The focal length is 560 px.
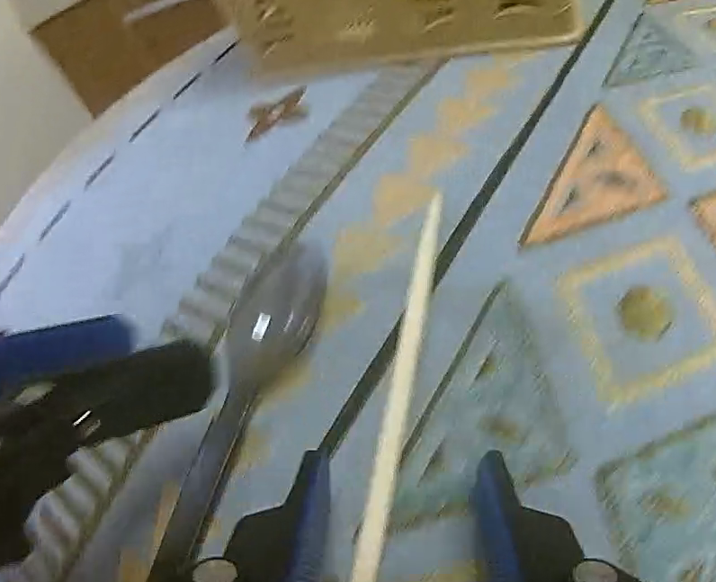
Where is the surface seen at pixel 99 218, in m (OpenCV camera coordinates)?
(-0.139, -0.041, 0.272)

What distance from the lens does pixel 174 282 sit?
0.217 metres

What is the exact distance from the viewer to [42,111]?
1.905 ft

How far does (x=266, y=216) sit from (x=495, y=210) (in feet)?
0.302

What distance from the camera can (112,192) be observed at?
0.284 meters

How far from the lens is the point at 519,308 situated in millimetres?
160

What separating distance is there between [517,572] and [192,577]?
0.052 m

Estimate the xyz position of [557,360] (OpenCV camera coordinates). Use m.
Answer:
(0.055, 0.019, 0.145)

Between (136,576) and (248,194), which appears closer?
(136,576)

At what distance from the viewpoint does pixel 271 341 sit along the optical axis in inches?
6.86

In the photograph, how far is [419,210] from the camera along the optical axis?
198 mm

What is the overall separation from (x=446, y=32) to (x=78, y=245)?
215 mm

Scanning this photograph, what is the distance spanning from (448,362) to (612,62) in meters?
0.173

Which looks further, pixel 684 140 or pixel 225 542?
pixel 684 140

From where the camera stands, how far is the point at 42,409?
103mm

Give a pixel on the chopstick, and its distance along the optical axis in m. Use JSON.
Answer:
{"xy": [388, 474], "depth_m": 0.138}

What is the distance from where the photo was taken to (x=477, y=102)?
22.9 centimetres

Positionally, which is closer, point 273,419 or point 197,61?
point 273,419
